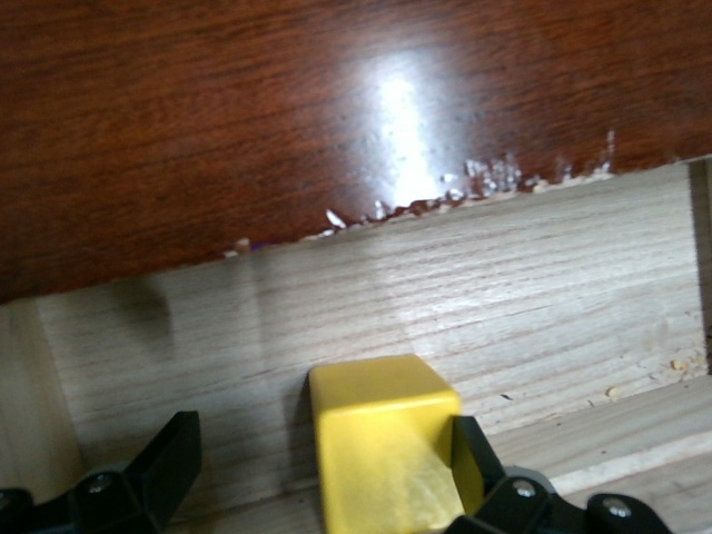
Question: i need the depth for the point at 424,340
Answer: Close to 0.189m.

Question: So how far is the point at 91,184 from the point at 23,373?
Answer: Roughly 0.104m.

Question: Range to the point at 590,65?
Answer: That's 0.103m.

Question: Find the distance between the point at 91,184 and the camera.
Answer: That's 0.089m.

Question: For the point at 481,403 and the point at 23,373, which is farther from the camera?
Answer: The point at 481,403 is the farther one.

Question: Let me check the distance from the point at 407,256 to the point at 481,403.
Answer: I get 0.076m.

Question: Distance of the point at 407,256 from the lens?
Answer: It's about 0.185m away.

